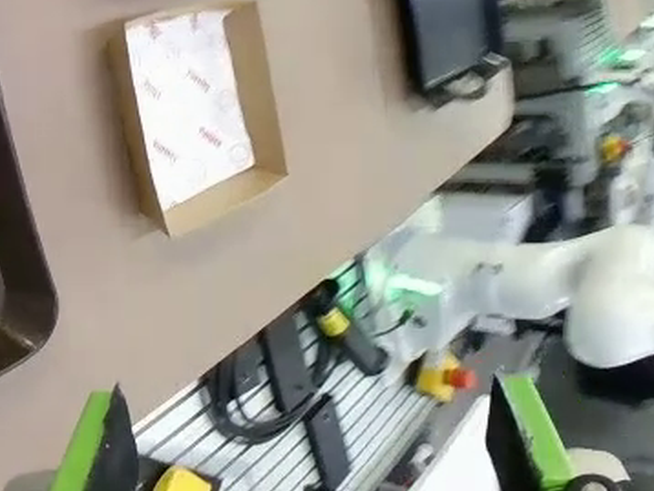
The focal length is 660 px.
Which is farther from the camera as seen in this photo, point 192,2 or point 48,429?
point 192,2

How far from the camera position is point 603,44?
227.3 centimetres

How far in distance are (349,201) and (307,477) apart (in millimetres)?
454

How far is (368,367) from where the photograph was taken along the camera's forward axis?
3.022 feet

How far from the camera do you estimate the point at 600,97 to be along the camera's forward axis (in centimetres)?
220.6

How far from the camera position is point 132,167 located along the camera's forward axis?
1.380ft

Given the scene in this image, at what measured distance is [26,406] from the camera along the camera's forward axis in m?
0.37

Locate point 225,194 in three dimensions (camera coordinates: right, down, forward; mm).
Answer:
(-75, -37, 486)

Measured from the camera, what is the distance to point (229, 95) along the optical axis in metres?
0.49

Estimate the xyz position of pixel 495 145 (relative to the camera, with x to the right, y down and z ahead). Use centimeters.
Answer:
(65.5, -38.2, 248.1)

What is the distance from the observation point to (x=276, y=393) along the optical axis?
81.0cm

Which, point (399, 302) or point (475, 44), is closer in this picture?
point (475, 44)

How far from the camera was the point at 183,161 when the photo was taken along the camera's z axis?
45.9 cm

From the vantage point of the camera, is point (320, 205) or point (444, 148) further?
point (444, 148)

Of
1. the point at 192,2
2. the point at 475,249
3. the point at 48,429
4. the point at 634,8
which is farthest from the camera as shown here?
the point at 634,8

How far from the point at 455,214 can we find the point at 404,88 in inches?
68.52

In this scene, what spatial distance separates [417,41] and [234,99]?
0.28 meters

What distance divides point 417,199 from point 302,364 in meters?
0.26

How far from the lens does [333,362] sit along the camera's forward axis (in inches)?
35.71

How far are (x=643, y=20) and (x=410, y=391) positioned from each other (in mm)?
2127

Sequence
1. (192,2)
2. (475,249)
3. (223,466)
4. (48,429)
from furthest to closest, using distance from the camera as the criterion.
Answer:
(475,249)
(223,466)
(192,2)
(48,429)

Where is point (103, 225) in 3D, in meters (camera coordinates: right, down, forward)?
(-0.143, -0.011, 0.408)

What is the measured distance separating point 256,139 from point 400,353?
0.60 metres
